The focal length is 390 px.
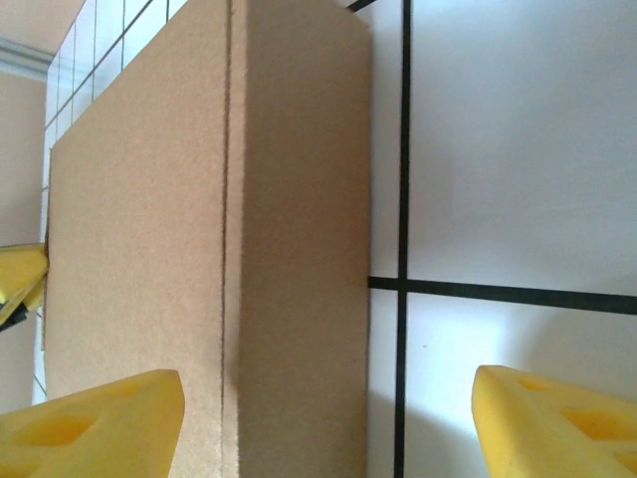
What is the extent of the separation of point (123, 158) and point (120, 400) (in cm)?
12.0

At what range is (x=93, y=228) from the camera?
0.20m

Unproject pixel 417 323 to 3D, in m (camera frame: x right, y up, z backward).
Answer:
(0.030, -0.024, -0.120)

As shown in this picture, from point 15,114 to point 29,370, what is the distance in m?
0.43

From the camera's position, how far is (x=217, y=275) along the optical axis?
0.11 meters

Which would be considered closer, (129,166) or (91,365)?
(129,166)

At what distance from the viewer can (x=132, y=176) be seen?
155 mm

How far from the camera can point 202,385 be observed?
0.366 ft

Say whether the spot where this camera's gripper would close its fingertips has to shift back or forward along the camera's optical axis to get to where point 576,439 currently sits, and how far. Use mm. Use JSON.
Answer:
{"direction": "back", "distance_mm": 34}

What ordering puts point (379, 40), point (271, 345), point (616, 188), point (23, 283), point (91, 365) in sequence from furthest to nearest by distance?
point (23, 283)
point (91, 365)
point (379, 40)
point (271, 345)
point (616, 188)

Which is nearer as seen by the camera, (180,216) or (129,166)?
(180,216)

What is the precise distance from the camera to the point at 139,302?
149 millimetres

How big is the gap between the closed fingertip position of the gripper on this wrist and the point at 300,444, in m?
0.03

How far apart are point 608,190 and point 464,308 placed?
0.146 feet

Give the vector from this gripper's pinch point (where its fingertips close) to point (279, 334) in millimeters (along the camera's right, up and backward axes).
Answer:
(-13, 10, -14)

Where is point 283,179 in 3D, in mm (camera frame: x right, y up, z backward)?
(-10, 17, -108)

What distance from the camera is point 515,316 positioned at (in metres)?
0.10

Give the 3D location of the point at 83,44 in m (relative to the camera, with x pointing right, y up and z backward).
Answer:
(-0.277, 0.234, -0.459)

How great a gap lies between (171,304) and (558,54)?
129mm

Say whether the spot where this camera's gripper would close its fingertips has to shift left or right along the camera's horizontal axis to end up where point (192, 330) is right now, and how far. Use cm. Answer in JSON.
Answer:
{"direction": "left", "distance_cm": 3.9}

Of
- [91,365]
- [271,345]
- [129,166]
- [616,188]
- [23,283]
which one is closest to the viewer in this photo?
[616,188]

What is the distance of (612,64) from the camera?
86 millimetres

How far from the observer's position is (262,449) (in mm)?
103

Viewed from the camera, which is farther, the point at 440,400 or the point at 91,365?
the point at 91,365

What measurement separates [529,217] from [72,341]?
256 millimetres

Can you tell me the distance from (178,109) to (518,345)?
0.396ft

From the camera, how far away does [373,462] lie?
0.428 ft
